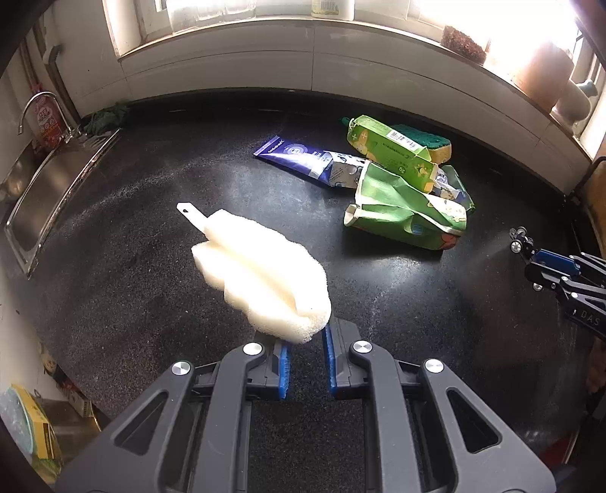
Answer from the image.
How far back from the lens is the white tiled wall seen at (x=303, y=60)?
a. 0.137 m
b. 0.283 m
b.
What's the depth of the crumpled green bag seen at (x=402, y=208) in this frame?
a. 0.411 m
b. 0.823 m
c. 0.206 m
c.
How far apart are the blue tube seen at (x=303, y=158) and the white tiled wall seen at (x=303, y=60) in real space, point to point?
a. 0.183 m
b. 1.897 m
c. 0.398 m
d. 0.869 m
a.
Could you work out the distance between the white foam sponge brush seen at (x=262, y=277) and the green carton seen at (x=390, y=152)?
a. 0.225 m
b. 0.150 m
a.
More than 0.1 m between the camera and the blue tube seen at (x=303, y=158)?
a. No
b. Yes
b.
